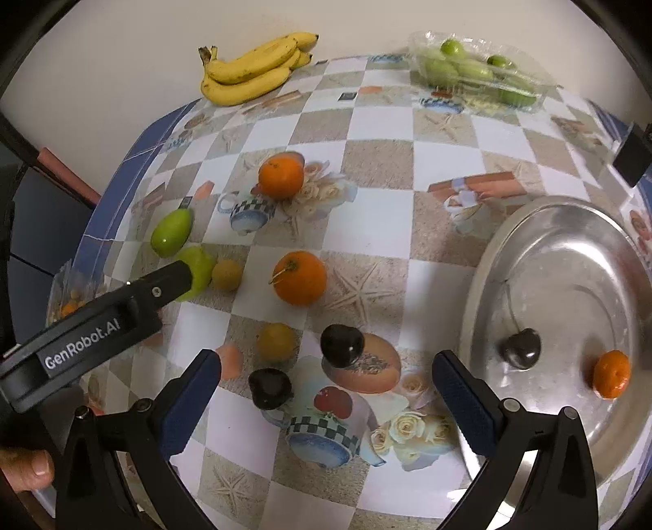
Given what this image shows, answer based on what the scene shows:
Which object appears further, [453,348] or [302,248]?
[302,248]

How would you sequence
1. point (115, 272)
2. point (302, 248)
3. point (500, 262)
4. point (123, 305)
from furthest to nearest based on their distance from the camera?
1. point (115, 272)
2. point (302, 248)
3. point (500, 262)
4. point (123, 305)

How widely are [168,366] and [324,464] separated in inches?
6.51

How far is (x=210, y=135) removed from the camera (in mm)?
305

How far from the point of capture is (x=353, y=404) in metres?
0.146

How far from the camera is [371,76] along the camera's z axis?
0.257m

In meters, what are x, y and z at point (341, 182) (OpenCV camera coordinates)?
(0.014, -0.085, 0.205)

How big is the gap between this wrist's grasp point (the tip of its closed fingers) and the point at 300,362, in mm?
45

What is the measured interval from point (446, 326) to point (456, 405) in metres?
0.076

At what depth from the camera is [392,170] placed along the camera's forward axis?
194 millimetres

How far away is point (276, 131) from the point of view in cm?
25.7

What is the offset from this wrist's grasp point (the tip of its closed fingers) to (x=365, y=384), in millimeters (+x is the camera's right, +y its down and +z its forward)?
(25, 30, 20)

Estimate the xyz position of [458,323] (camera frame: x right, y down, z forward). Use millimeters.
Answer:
(87, 28, 145)

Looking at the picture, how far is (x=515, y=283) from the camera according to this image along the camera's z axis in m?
0.135

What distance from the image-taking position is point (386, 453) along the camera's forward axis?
0.129m

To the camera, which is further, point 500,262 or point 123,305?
point 500,262

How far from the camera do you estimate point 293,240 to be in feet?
0.653

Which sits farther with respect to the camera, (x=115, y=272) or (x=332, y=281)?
(x=115, y=272)

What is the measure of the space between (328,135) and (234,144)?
13.1 cm

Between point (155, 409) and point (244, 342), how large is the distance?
0.123 metres

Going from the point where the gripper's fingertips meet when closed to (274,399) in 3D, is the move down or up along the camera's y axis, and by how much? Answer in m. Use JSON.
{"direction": "down", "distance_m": 0.038}

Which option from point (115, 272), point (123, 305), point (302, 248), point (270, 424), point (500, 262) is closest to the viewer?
point (123, 305)

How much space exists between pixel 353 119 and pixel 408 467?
0.312m

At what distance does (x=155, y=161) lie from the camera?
0.346 meters

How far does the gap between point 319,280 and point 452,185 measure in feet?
0.436

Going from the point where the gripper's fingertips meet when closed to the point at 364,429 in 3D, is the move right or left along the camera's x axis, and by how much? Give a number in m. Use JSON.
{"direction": "right", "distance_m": 0.024}

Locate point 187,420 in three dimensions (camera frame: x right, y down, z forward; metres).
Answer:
(-0.048, 0.049, 0.068)
